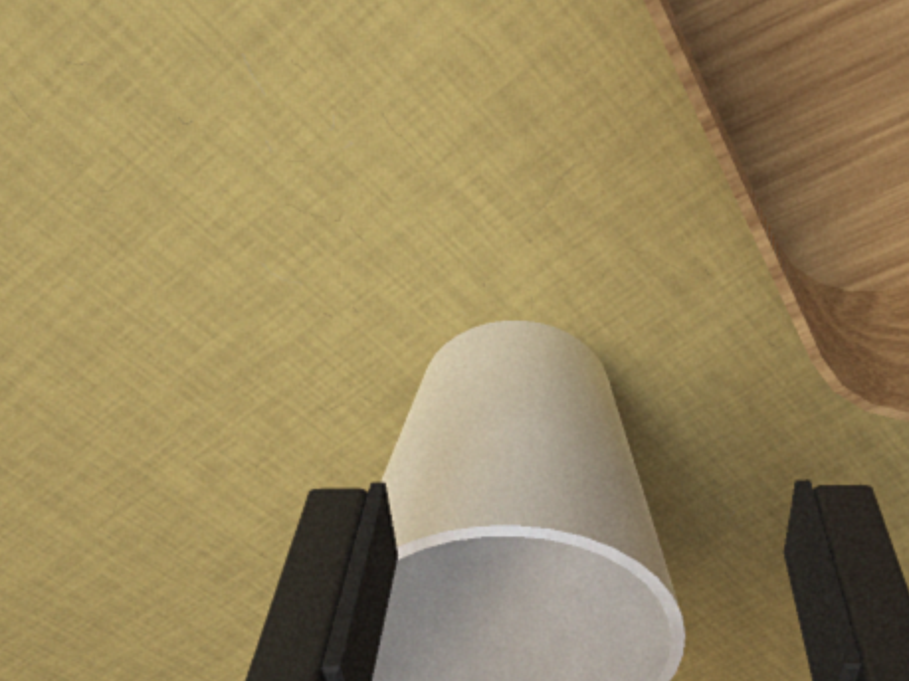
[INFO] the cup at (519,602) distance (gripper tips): 11.8cm
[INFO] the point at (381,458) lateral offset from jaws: 6.3cm to the left
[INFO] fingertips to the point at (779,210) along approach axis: 10.9cm
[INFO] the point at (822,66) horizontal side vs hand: right
